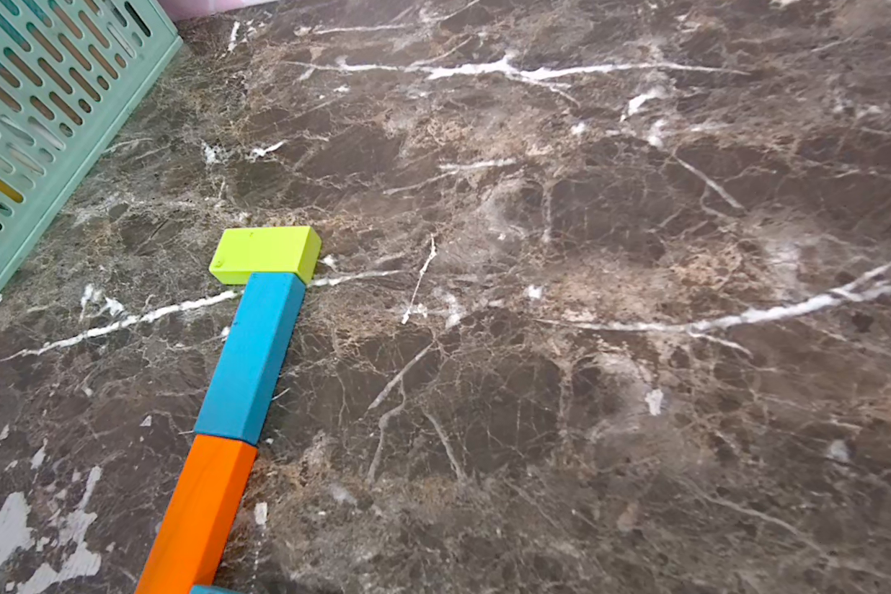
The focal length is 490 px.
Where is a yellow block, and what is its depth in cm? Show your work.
Pixel: (271, 249)
Edges: (212, 256), (317, 254)
Apparent span = sqrt((317 - 212)^2 + (256 - 254)^2) = 105 px
Actual span ≈ 6.6 cm
Distance from the camera = focal length * actual span / apparent span = 490 * 6.6 / 105 = 30.8 cm
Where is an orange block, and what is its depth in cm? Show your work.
Pixel: (189, 546)
Edges: (158, 534), (220, 559)
Apparent span = sqrt((220 - 158)^2 + (559 - 534)^2) = 67 px
Actual span ≈ 3.1 cm
Distance from the camera = focal length * actual span / apparent span = 490 * 3.1 / 67 = 22.7 cm
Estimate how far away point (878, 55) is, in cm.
25.9
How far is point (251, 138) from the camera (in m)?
0.358
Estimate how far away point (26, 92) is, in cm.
34.5
